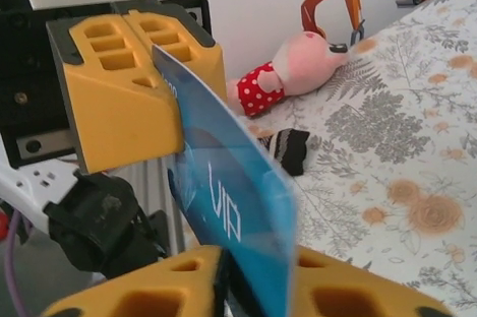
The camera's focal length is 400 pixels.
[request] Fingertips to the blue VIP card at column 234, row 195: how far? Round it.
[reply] about 0.02 m
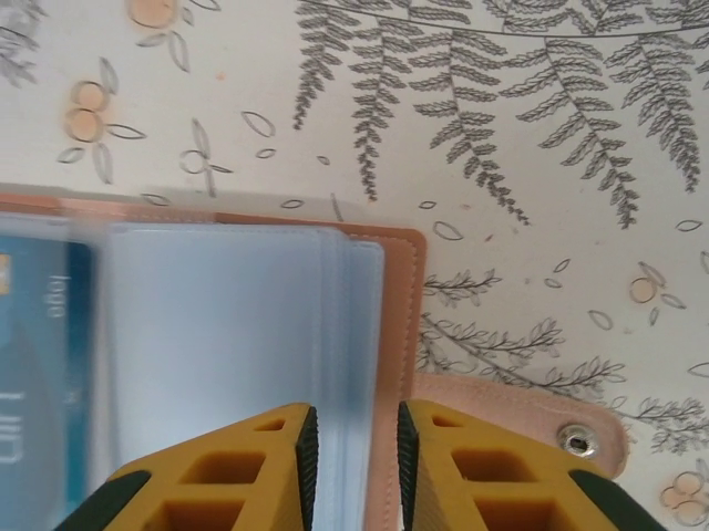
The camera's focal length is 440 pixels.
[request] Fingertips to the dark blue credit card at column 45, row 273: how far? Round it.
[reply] about 0.09 m
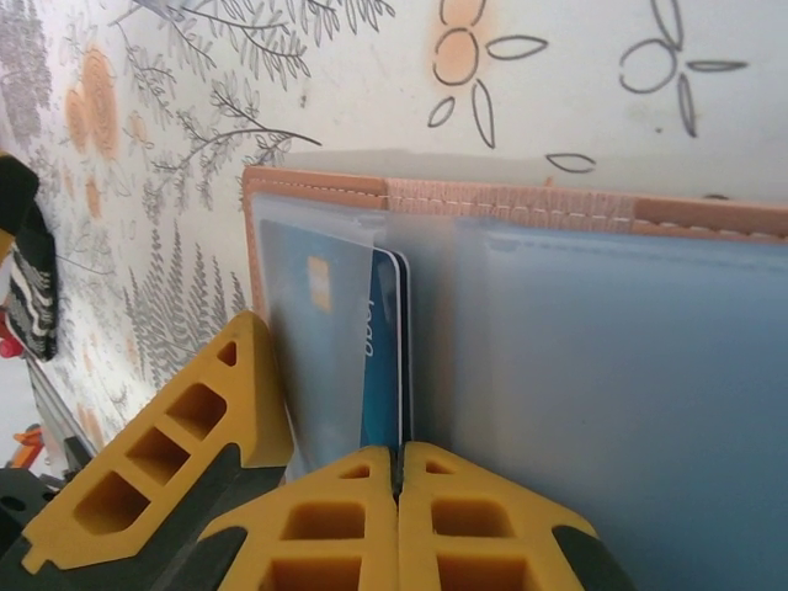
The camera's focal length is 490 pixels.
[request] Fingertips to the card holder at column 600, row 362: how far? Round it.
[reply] about 0.05 m
